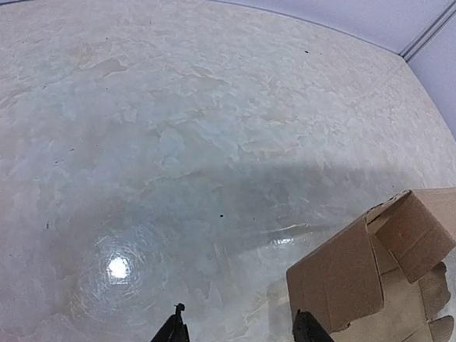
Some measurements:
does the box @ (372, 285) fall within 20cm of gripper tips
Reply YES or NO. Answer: YES
